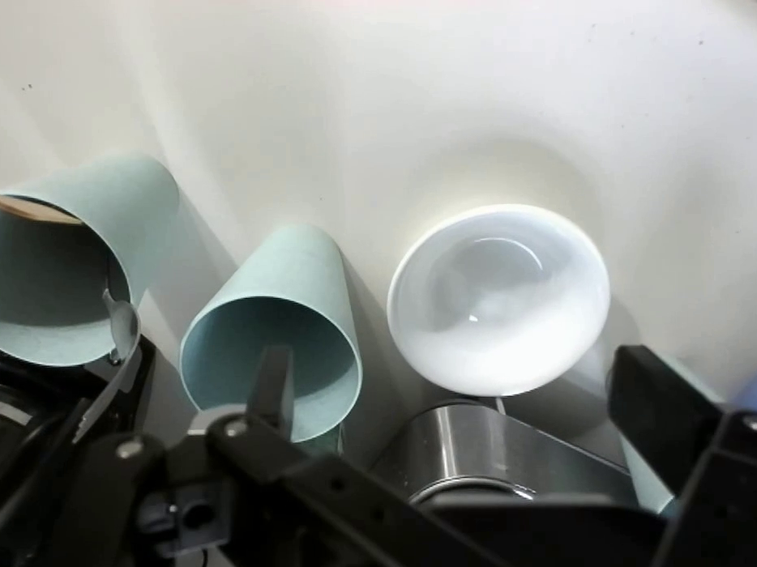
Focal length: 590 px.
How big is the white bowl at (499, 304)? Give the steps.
Actual size ~ 13.5 cm
Edge pixels: (398, 347), (602, 256)
Apparent size = sqrt((602 - 398)**2 + (347 - 256)**2) = 223 px
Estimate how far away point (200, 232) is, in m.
0.393
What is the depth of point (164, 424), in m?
0.482
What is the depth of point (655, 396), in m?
0.139
